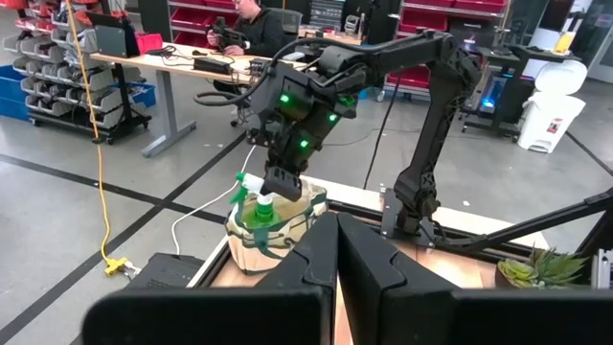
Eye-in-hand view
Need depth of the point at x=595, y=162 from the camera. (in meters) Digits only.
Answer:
3.37
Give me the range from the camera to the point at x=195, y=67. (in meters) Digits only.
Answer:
2.16
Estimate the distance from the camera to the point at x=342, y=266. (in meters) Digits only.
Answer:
0.09
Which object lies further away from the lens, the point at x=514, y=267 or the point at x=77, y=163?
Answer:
point at x=77, y=163
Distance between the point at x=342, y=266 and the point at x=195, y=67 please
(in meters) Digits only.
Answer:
2.36
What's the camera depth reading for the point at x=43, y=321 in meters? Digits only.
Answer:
1.36
